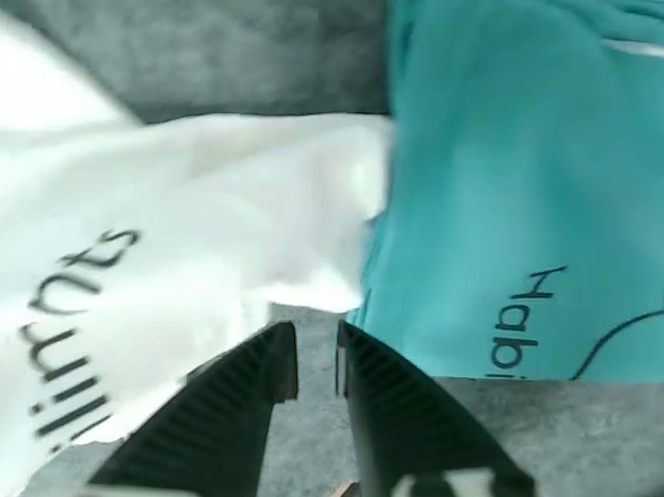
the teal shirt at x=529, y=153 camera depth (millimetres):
162
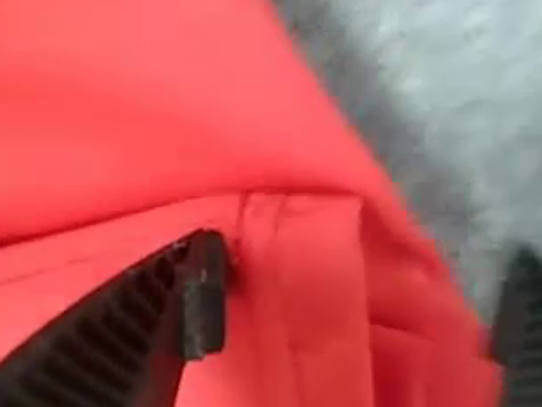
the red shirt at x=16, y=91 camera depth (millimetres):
125
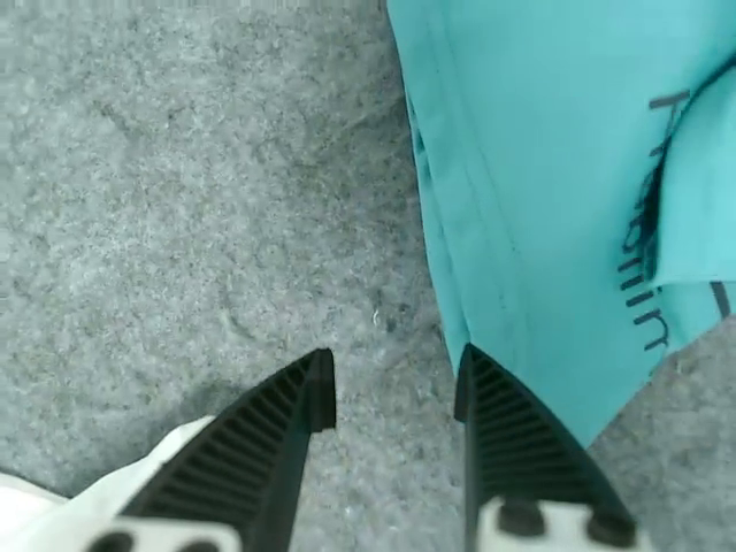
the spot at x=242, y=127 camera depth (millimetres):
188
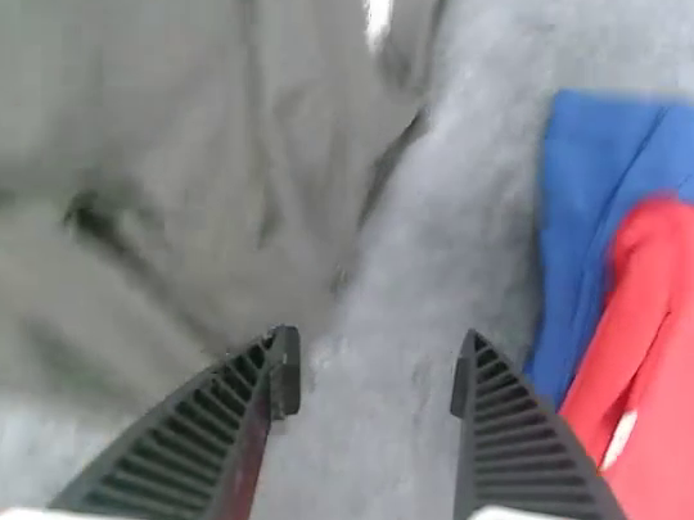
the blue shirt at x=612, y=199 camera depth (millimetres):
227
